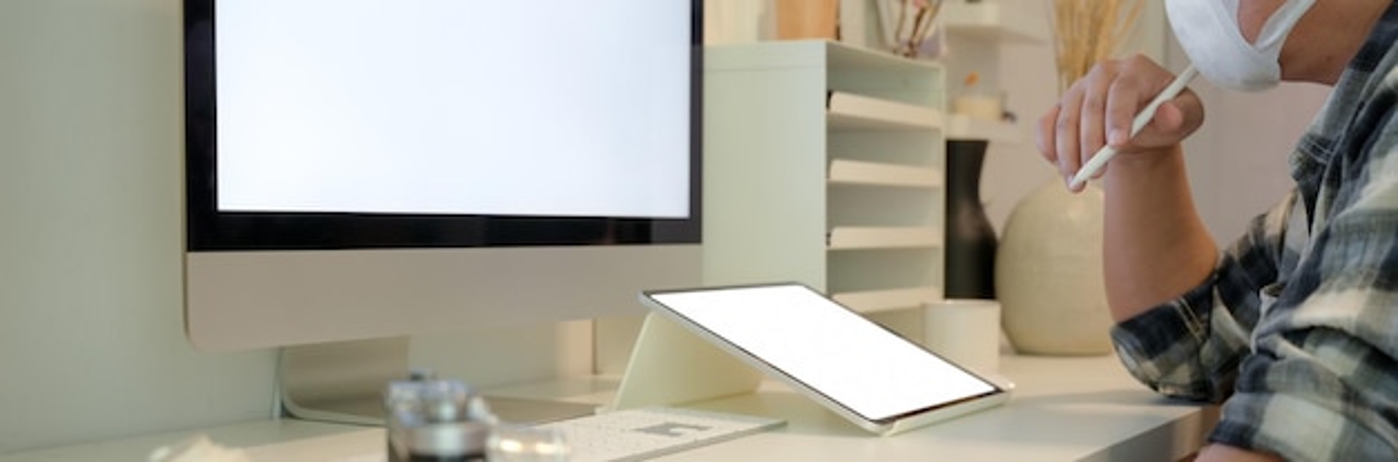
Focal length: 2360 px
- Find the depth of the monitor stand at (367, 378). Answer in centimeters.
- About 179.1 cm.
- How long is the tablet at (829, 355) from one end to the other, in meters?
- About 0.268 m.
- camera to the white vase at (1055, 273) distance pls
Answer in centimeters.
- About 232.2 cm.
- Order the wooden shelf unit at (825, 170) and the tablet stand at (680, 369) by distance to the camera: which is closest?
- The tablet stand.
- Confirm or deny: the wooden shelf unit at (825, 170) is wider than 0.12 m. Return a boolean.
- True
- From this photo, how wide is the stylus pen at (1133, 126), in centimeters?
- About 0.9 cm.
